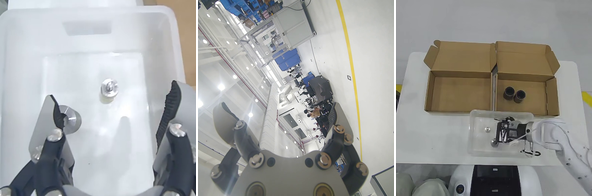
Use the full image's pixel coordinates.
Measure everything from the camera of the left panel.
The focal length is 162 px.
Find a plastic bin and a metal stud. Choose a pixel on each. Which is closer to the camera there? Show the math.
Plastic bin: pixel (86, 12), depth ≈ 18.3 cm
Metal stud: pixel (110, 89), depth ≈ 21.2 cm
Depths: 18.3 < 21.2
Closer: plastic bin
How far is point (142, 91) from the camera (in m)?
0.262
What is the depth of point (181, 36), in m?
0.290
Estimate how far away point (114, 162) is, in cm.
24.1
